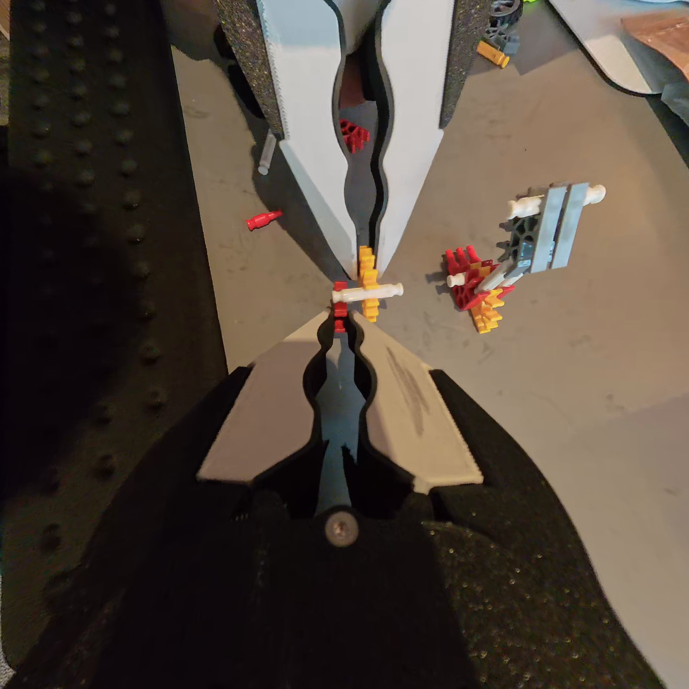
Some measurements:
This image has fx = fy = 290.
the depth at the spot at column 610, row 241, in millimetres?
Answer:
173 mm.
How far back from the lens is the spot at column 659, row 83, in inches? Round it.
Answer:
8 in.
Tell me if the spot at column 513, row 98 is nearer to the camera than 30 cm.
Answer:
Yes.
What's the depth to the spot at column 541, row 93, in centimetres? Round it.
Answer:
20 cm.
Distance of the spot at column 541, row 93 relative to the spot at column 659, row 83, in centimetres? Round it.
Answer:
8 cm.
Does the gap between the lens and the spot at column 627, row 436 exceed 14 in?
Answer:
No.
